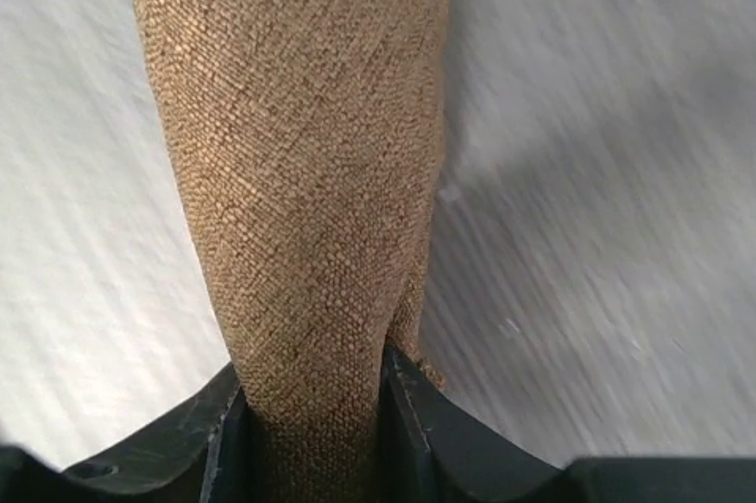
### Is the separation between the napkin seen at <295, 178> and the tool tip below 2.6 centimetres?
Nope

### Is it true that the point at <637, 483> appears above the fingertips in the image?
Nope

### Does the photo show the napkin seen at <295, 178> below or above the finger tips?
Above

